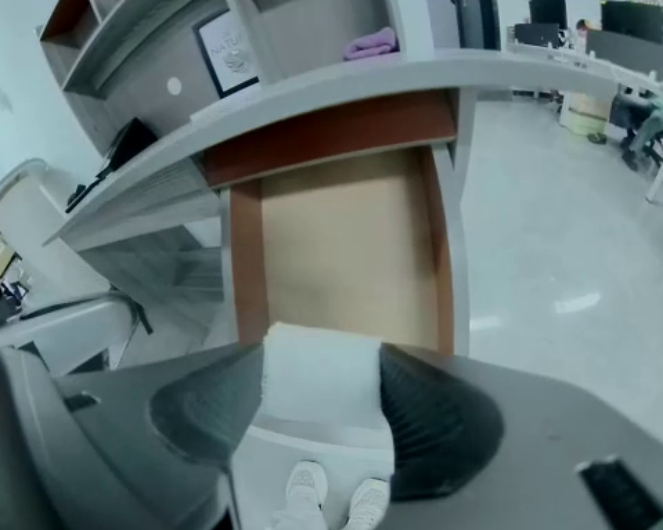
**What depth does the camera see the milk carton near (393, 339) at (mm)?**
no milk carton in view

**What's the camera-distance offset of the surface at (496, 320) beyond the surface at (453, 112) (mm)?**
428

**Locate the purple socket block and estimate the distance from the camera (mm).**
not in the image

